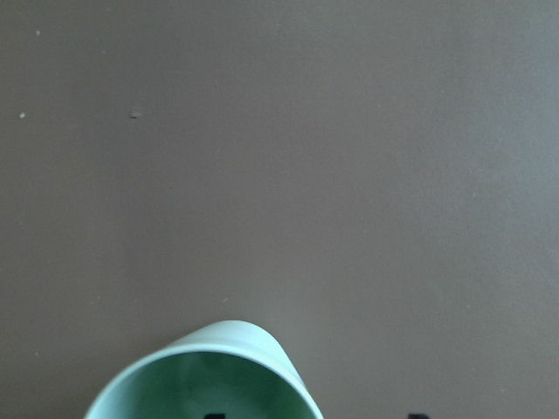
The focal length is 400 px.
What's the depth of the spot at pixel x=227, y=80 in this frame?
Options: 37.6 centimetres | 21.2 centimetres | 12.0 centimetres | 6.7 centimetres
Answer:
21.2 centimetres
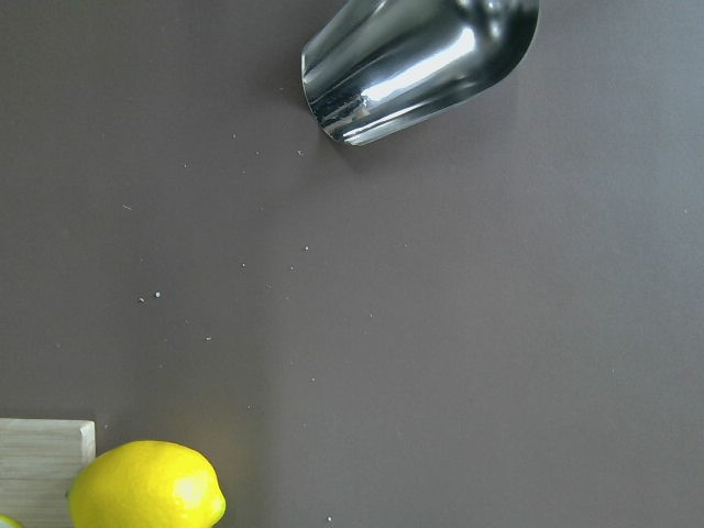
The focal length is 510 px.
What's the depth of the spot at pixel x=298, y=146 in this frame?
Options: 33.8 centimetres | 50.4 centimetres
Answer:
33.8 centimetres
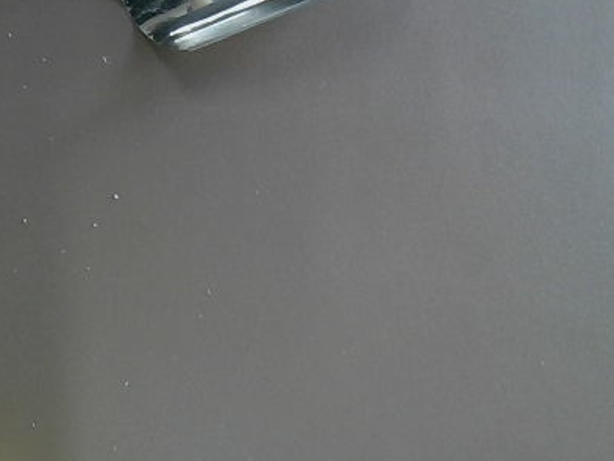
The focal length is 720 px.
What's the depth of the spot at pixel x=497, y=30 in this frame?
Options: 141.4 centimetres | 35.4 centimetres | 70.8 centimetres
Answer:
35.4 centimetres
